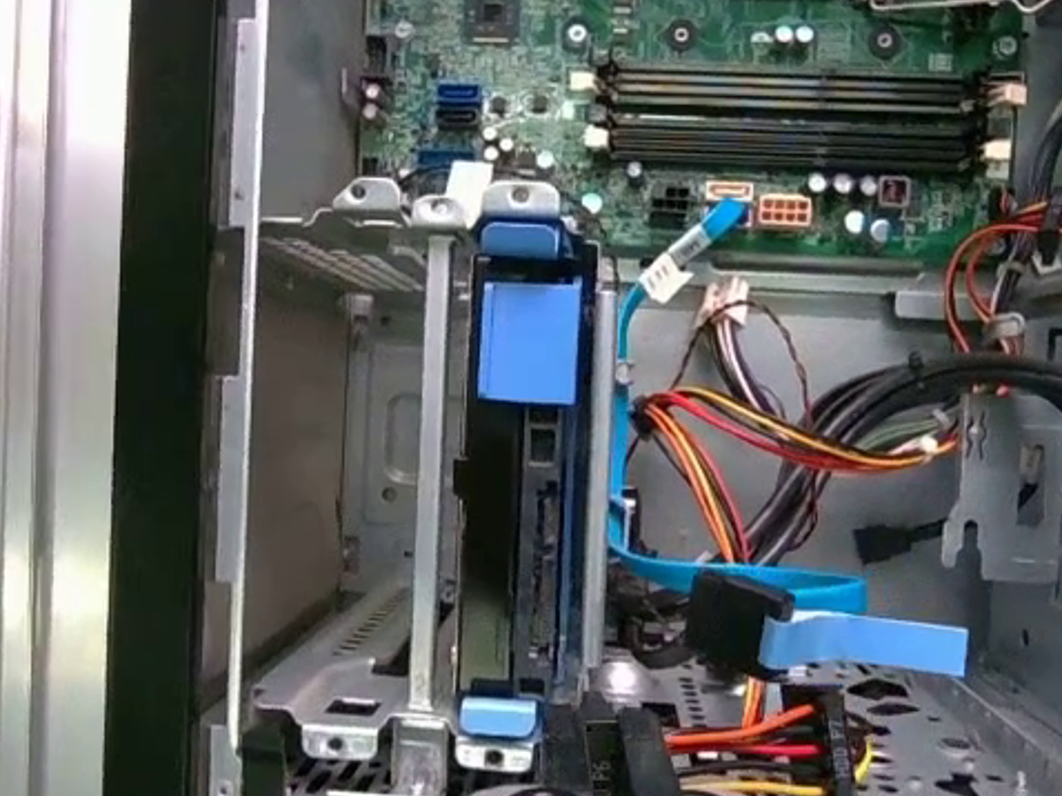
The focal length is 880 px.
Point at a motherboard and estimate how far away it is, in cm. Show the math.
Position in the image: (663, 41)
Edge pixels: (365, 65), (1020, 65)
Size in the image = 1020 - 365 = 655 px
Actual size ≈ 24.3 cm
Depth = focal length × actual size / size in the image = 880 × 24.3 / 655 = 32.6 cm
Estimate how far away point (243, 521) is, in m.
0.189
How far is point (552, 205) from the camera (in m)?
0.191
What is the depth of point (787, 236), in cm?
32.8
